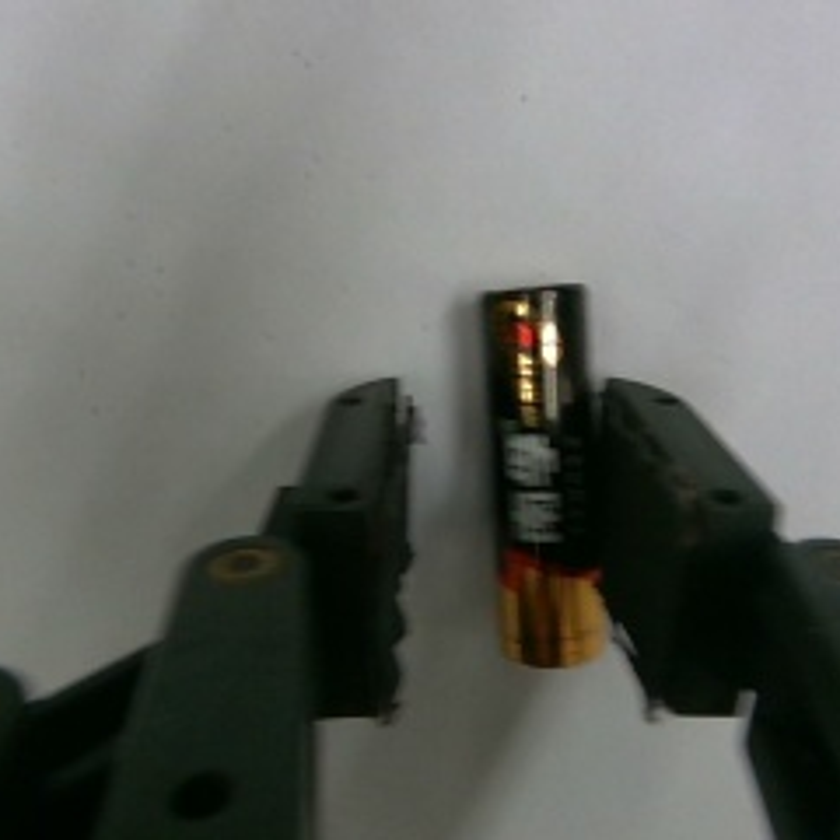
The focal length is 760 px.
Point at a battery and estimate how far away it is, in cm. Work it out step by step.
Location: (540, 400)
Endpoints: (532, 287), (556, 667)
Size in pixels = √((556 - 532)² + (667 - 287)²) = 381 px
Physical size ≈ 4.9 cm
Depth = focal length × physical size / size in pixels = 760 × 4.9 / 381 = 9.8 cm
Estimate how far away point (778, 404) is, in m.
0.11
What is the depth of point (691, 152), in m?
0.10
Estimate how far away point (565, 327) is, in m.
0.10
